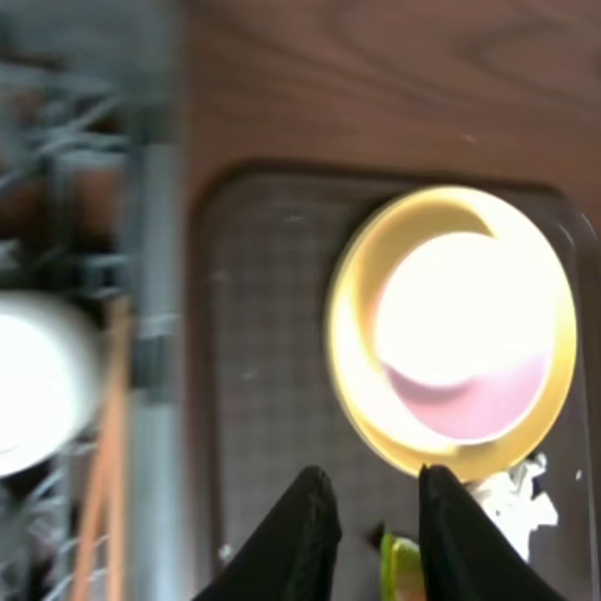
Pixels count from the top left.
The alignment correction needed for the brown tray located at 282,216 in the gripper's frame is 0.050 metres to the left and 0.022 metres down.
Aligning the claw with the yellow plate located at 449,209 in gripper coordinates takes 0.051 metres to the right and 0.028 metres down.
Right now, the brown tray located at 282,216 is 0.241 metres from the gripper tips.
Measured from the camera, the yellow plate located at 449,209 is 0.348 metres away.
